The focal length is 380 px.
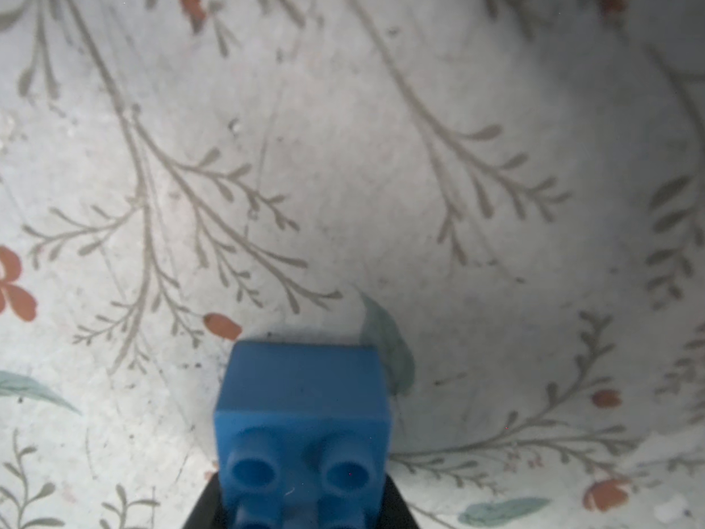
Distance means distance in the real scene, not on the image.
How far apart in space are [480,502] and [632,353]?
0.170 ft

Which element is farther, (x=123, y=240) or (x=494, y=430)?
(x=494, y=430)

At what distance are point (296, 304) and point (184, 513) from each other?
74mm

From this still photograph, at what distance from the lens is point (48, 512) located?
10.0 cm

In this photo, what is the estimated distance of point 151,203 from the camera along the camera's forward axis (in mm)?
67

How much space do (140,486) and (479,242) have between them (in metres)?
0.104

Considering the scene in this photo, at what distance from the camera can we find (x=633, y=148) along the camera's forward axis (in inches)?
2.76

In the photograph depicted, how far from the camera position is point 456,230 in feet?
0.241

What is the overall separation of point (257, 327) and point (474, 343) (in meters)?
0.046

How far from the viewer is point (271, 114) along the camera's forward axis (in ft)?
0.206

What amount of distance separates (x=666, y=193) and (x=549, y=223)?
0.019 m

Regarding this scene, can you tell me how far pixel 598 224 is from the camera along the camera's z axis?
75 millimetres

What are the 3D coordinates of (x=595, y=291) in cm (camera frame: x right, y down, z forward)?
(4.7, 0.5, 8.1)

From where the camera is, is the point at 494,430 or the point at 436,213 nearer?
the point at 436,213

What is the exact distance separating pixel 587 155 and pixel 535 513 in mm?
90

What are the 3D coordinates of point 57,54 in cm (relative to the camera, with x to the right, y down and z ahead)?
(-4.7, -3.1, 5.6)

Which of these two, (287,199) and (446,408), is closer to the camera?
(287,199)

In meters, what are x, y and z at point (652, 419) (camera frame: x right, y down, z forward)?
(0.068, 0.033, 0.096)

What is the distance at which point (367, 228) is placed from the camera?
2.84 inches

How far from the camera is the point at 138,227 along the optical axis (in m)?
0.068

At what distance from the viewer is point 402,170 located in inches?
2.69
